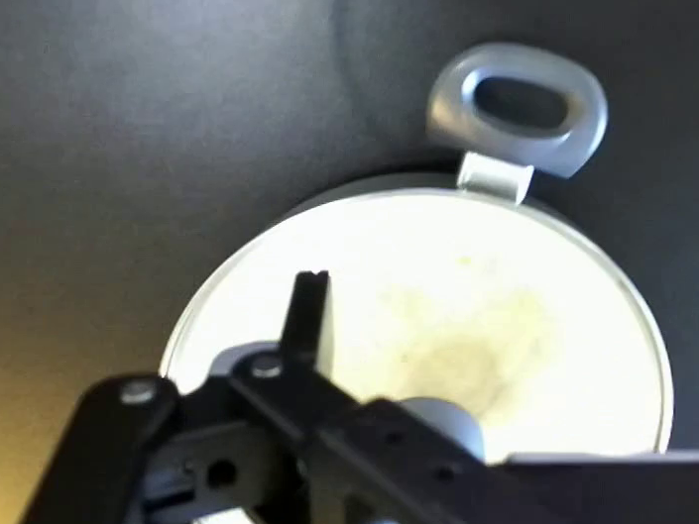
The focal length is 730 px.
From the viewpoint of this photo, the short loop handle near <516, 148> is 33.0cm away.
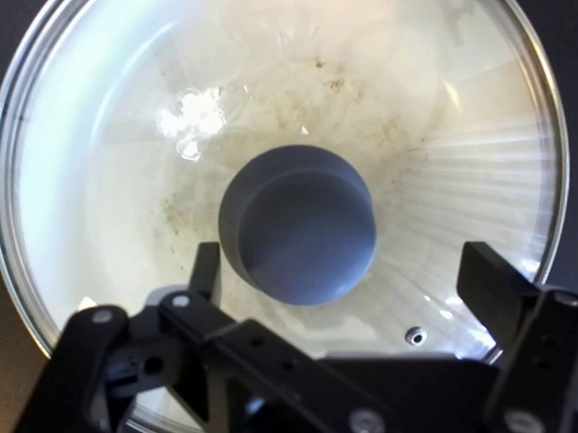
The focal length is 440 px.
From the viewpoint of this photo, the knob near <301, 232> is 16.3cm away.
